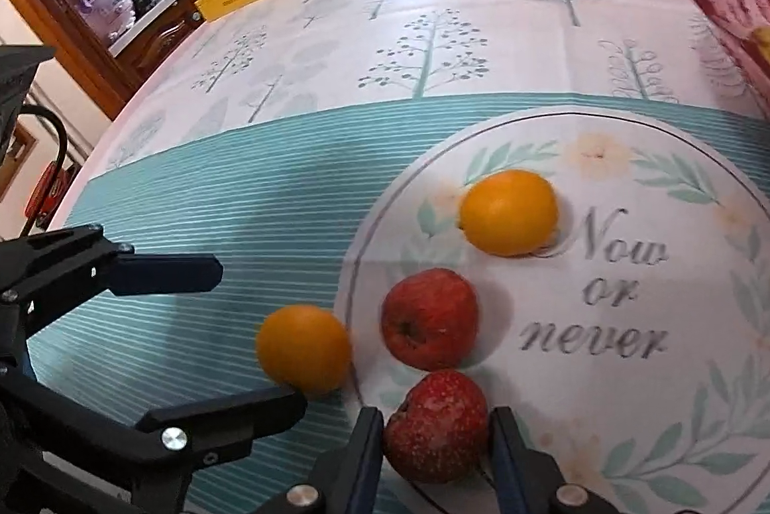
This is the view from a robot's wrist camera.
narrower than 20 millimeters, the yellow lemon near [508, 213]? Reply YES or NO. -> NO.
Give me the direct distance from the red apple near [431, 309] to the yellow lemon near [508, 213]. Use a full sentence. -> Going straight from the red apple near [431, 309] to the yellow lemon near [508, 213] covers 45 millimeters.
distance from camera to the yellow lemon near [508, 213]? Use a full sentence. -> The range from the camera to the yellow lemon near [508, 213] is 134 millimeters.
